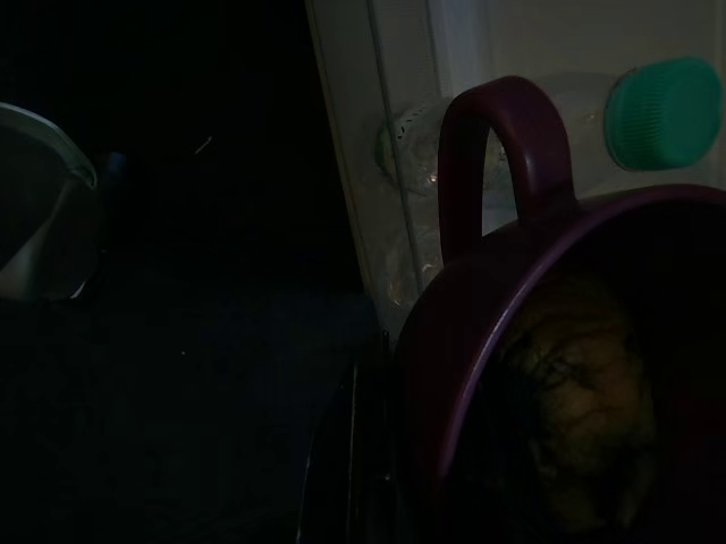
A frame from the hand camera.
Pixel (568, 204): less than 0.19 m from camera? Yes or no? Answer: Yes
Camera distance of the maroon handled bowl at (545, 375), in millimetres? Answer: ~97 mm
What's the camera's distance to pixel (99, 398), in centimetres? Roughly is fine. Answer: ~66 cm
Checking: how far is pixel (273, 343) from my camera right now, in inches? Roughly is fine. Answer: ~28 in
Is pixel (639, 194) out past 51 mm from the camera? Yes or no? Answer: Yes
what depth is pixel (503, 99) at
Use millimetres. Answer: ~83 mm
